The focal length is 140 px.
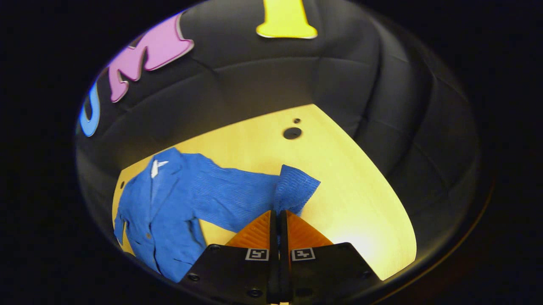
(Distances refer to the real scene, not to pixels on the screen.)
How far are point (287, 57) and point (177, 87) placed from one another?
32.6cm

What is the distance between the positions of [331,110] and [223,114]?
0.41 m

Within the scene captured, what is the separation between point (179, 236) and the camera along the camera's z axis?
0.18 m

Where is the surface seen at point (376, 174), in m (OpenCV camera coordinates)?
(0.221, 0.044, 0.227)

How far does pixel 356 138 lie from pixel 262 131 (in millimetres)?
522

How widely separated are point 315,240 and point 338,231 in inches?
5.62

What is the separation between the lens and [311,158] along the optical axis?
290 millimetres

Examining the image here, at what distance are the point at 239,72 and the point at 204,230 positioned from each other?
17.21 inches

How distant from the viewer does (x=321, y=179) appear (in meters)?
0.25

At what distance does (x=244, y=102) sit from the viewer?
392 mm

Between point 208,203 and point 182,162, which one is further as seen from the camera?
point 182,162

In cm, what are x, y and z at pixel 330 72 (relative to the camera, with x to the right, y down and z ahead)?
(18.8, -31.6, 33.4)

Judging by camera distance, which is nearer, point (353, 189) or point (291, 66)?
point (353, 189)

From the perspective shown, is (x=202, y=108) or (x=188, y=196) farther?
(x=202, y=108)

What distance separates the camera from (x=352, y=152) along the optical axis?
0.28 meters

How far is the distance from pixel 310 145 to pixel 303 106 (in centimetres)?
22.2

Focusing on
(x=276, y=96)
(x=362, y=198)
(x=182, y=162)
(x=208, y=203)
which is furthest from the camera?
(x=276, y=96)

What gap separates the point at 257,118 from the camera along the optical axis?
17.54 inches

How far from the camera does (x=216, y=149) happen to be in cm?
36.7

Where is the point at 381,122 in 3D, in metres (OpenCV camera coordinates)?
(0.473, -0.170, 0.433)

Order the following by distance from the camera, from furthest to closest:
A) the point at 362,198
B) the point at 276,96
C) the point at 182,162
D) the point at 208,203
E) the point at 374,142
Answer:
the point at 374,142 → the point at 276,96 → the point at 182,162 → the point at 208,203 → the point at 362,198

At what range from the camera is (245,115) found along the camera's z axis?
17.29 inches

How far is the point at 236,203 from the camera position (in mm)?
239
